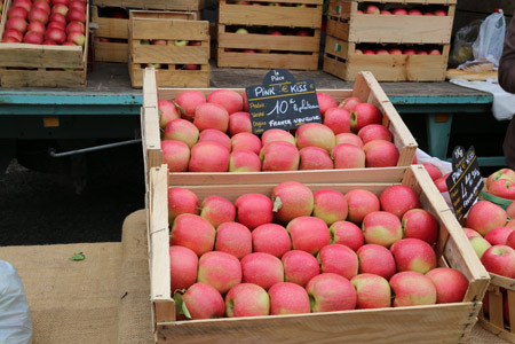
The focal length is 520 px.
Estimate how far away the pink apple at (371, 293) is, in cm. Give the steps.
Endpoints: (355, 291), (391, 291)
True span: about 8.5 cm
Span in the image = 391 - 355 = 36 px
Distance from the camera = focal length * true span / span in the image = 520 * 8.5 / 36 = 122.8 cm
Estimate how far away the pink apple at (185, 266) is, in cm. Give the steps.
Endpoints: (180, 246), (181, 289)
True span: about 10.2 cm
Span in the image = sqrt((181 - 180)^2 + (289 - 246)^2) = 43 px
Distance from the camera = focal length * true span / span in the image = 520 * 10.2 / 43 = 123.3 cm
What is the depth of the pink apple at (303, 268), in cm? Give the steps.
Endpoints: (283, 267), (319, 267)
True span: about 9.2 cm
Span in the image = 319 - 283 = 36 px
Distance from the camera = focal length * true span / span in the image = 520 * 9.2 / 36 = 132.9 cm
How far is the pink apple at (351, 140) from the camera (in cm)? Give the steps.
Endpoints: (335, 137), (362, 141)
True span: about 9.5 cm
Span in the image = sqrt((362 - 335)^2 + (141 - 137)^2) = 27 px
Distance from the camera = focal length * true span / span in the image = 520 * 9.5 / 27 = 183.0 cm
